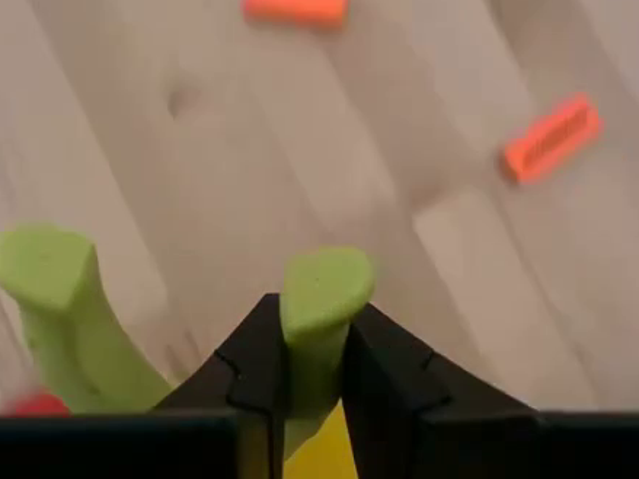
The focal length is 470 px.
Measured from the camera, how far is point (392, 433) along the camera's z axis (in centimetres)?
7.0

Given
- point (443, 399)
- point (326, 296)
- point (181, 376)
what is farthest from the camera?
point (181, 376)

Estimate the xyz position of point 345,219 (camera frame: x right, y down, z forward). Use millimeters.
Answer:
(14, -11, 267)

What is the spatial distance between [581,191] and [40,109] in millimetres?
310

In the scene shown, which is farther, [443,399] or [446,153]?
[446,153]

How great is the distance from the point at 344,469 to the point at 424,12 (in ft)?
0.825

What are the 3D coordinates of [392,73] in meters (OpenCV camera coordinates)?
(0.040, -0.093, 0.270)

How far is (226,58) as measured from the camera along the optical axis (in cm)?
26.7

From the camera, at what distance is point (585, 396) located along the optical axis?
27.0 cm

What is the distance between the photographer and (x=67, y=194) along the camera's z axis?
0.261 m

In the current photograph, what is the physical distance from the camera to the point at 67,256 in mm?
82

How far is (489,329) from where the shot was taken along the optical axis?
268mm

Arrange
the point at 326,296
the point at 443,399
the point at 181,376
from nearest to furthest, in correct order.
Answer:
the point at 443,399 < the point at 326,296 < the point at 181,376

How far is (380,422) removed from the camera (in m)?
0.075

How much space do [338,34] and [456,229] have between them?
0.128m

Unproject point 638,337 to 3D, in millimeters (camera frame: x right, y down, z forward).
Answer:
(169, 52, 272)

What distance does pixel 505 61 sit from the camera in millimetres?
273

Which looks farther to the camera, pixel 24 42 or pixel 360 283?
pixel 24 42

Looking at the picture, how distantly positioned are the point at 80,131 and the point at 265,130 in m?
0.108

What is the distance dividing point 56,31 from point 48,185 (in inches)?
3.64

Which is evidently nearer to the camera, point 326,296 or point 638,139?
point 326,296

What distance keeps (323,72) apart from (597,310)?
0.650 feet

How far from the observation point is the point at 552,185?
272 millimetres
